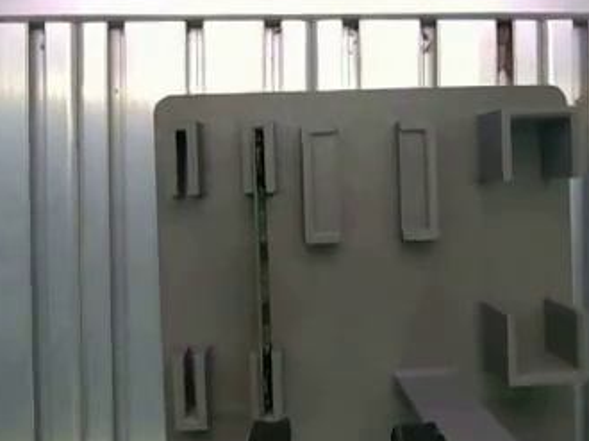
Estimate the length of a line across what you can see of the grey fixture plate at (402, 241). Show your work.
Real size ≈ 20.5 cm
Edges: (163, 312), (570, 297)
Size in pixels = sqrt((570 - 163)^2 + (312 - 297)^2) = 407 px
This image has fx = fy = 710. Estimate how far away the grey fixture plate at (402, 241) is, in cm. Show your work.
Distance = focal length * real size / size in pixels = 710 * 20.5 / 407 = 35.8 cm
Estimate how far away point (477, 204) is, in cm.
35.5
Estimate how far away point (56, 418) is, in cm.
35.7
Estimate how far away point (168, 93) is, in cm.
35.9
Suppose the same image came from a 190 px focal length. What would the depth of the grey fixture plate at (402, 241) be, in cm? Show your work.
Distance = focal length * real size / size in pixels = 190 * 20.5 / 407 = 9.6 cm
